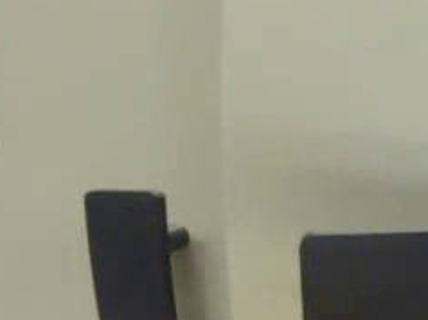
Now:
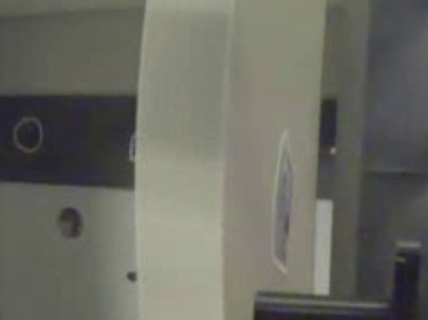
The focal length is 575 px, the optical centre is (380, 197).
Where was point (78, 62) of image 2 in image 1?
hidden
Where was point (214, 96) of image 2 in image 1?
moved
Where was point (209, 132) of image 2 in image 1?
moved
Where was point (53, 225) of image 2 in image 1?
hidden
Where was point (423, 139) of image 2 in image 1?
out of view
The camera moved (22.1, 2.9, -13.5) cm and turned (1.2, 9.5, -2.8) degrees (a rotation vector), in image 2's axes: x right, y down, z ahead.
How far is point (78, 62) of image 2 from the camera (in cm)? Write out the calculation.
Match in image 1: hidden, so can't triangulate
Depth: about 65.7 cm
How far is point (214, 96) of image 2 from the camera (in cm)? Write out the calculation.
Match in image 1: it moved, so can't triangulate
Depth: about 10.2 cm
